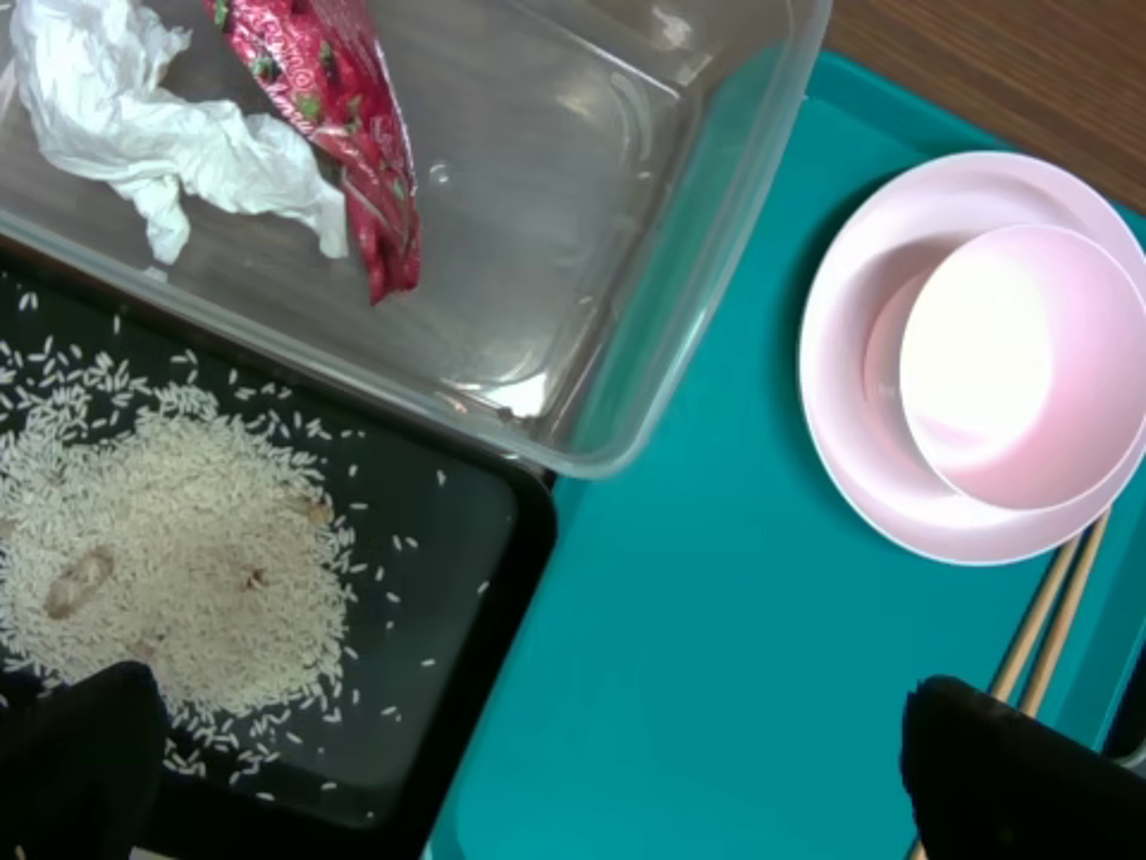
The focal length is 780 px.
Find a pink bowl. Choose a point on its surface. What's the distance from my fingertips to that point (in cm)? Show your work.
Where the fingertips would meet: pixel (528, 706), depth ≈ 9.5 cm
Pink bowl: pixel (1030, 335), depth ≈ 36.1 cm
Ahead = object depth − fingertip depth = 36.1 − 9.5 = 26.6 cm
Right of the fingertips ≈ 23.2 cm
Down from the fingertips ≈ -7.9 cm
Distance = √(ahead² + right² + down²) = √(26.6² + 23.2² + (-7.9)²) = 36.2 cm
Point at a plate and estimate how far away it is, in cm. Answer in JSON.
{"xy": [972, 192], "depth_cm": 35.0}
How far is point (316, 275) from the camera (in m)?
0.32
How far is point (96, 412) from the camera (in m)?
0.31
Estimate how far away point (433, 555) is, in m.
0.34
